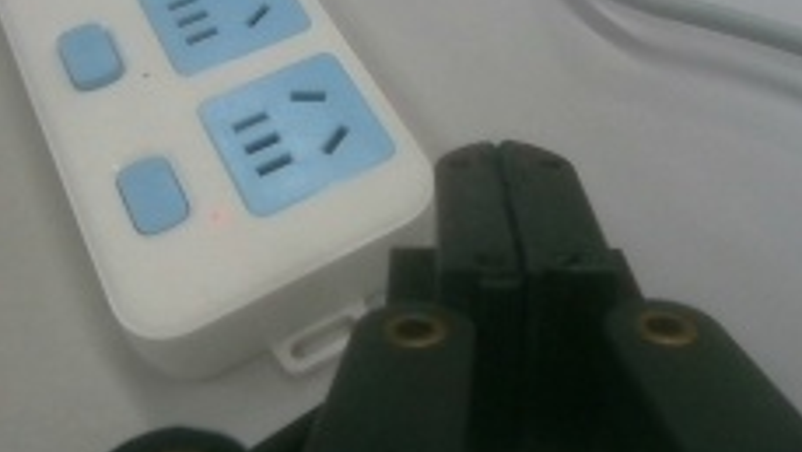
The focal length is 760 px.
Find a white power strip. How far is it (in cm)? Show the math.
Location: (243, 162)
Edge pixels: (50, 149), (340, 36)
Apparent size = √((340 − 50)² + (149 − 36)²) = 311 px
Actual size ≈ 6.9 cm
Distance from the camera = focal length × actual size / apparent size = 760 × 6.9 / 311 = 16.9 cm
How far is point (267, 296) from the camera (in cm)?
14.9
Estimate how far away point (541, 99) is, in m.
0.213
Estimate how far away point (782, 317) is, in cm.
18.0
